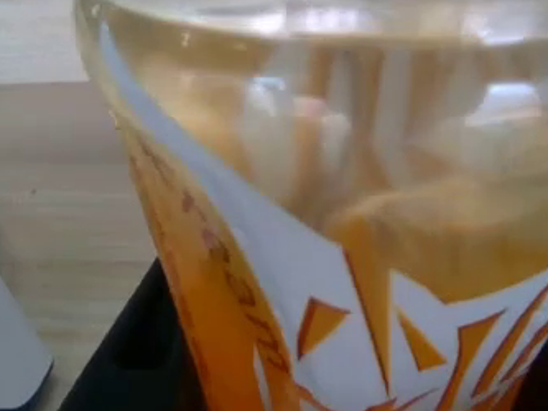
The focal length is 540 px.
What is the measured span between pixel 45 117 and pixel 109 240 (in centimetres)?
16.7

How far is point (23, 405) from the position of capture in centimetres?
19.7

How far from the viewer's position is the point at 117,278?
274 mm

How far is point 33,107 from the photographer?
43.7 centimetres

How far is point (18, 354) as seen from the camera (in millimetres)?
196

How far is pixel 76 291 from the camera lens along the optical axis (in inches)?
10.70

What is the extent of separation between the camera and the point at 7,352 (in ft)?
0.624

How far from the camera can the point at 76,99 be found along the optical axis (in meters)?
0.440

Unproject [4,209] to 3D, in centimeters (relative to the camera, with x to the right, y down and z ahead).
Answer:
(-16.2, 0.3, 33.6)

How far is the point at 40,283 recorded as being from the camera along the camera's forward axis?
280 millimetres

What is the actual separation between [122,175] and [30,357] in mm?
171

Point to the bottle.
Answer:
(395, 229)

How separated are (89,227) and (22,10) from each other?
0.230 m

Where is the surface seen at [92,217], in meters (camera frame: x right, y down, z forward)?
(-0.105, 0.008, 0.322)
